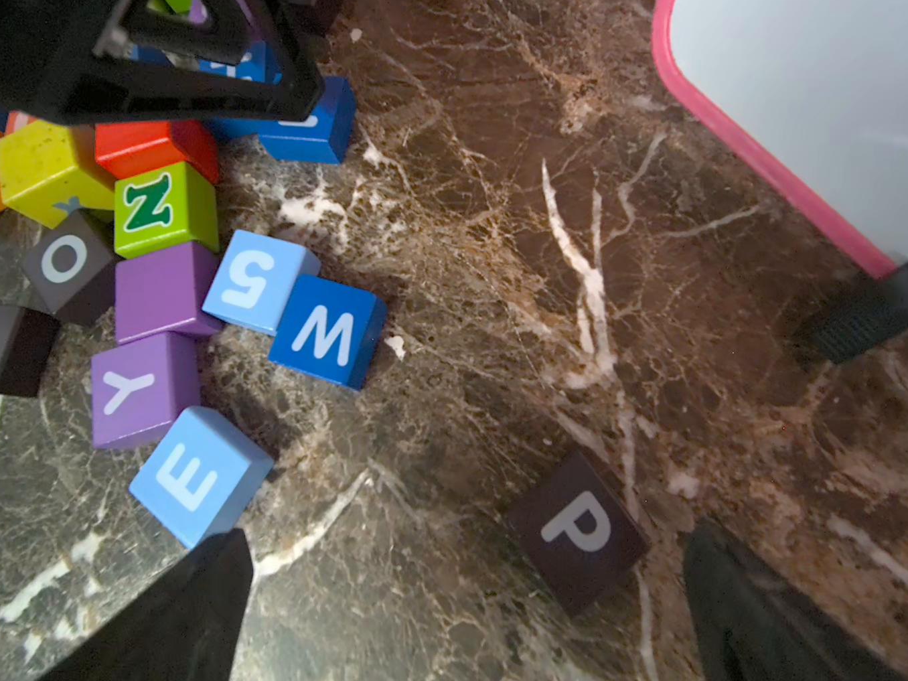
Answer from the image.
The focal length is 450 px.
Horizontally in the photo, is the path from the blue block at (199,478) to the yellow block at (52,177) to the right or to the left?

Left.

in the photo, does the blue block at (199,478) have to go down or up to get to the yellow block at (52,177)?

Up.

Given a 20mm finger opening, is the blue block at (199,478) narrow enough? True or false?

False.

